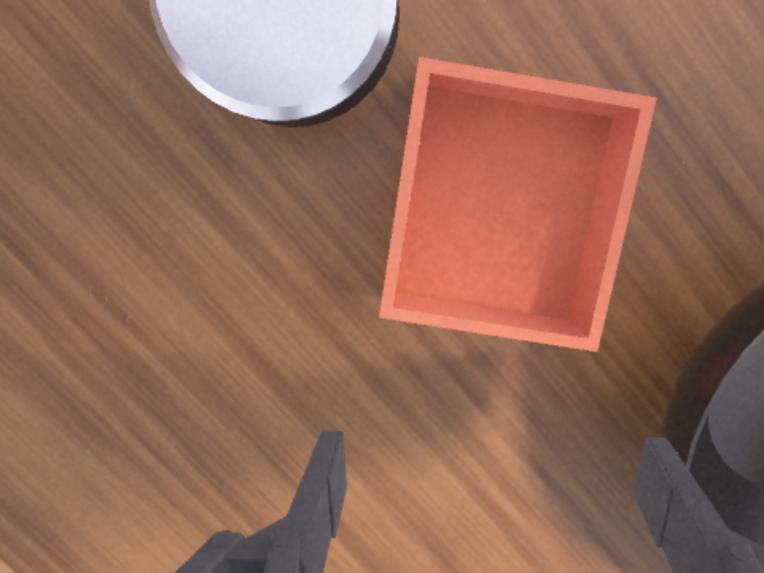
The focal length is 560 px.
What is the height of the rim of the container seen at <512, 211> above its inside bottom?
29 millimeters
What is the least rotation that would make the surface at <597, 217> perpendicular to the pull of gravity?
88 degrees
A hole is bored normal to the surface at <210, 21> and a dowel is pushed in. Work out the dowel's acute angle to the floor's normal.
0 degrees
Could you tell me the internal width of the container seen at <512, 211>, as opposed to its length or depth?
75 millimeters
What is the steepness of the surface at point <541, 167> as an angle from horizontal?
0 degrees
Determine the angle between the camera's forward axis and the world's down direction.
12 degrees
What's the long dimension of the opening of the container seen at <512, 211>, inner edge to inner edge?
85 millimeters
